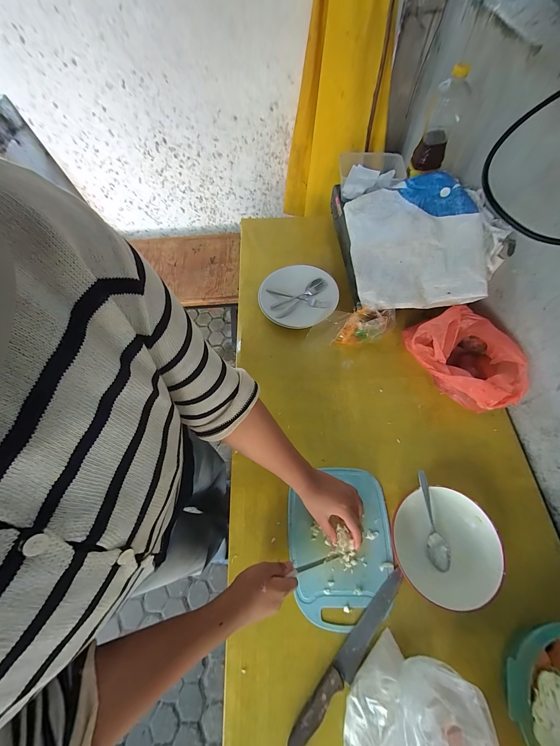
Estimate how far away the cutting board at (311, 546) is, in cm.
48.6
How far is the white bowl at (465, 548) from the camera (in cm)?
46.0
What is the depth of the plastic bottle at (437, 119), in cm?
60.6
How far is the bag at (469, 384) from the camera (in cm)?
58.3
